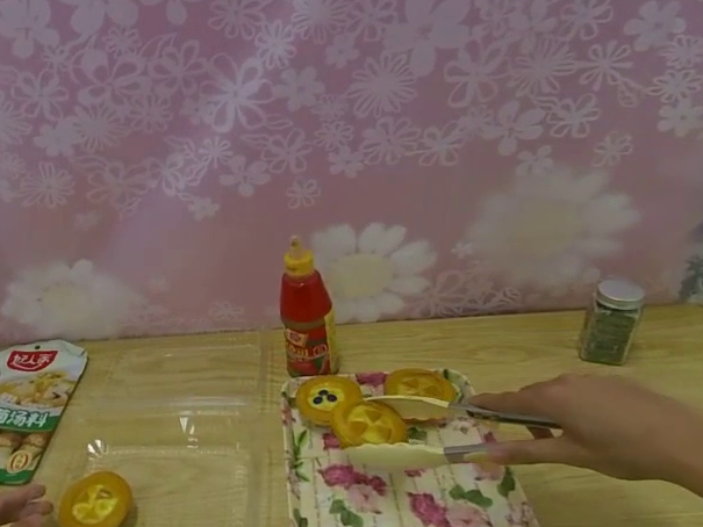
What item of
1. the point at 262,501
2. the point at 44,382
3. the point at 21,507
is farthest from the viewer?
the point at 44,382

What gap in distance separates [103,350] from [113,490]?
26.6 centimetres

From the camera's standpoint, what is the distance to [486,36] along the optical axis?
56.4cm

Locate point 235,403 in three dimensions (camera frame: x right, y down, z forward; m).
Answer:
(-0.138, 0.188, 0.664)

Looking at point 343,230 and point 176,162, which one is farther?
point 343,230

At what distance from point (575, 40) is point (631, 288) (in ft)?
0.960

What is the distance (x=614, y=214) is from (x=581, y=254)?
64 millimetres

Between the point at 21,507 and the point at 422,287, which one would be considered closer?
the point at 21,507

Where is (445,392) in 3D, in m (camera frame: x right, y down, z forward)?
(0.097, 0.155, 0.653)

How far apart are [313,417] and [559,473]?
234 mm

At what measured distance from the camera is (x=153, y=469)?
1.913 ft

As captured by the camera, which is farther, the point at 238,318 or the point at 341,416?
the point at 238,318

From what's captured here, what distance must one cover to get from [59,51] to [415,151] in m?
0.379

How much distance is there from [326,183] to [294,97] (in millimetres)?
125

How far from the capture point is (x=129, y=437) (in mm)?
613

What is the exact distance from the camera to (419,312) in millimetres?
816

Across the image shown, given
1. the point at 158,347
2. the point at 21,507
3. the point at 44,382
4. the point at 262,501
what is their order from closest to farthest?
1. the point at 21,507
2. the point at 262,501
3. the point at 44,382
4. the point at 158,347

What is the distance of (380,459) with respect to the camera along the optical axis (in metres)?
0.524

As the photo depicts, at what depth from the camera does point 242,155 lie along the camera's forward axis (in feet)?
1.901

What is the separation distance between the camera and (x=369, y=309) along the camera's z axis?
0.782 metres

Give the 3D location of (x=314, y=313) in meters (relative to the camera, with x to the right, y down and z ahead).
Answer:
(-0.041, 0.063, 0.639)

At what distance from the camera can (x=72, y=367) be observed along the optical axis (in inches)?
27.54

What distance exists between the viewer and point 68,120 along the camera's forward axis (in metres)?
0.510
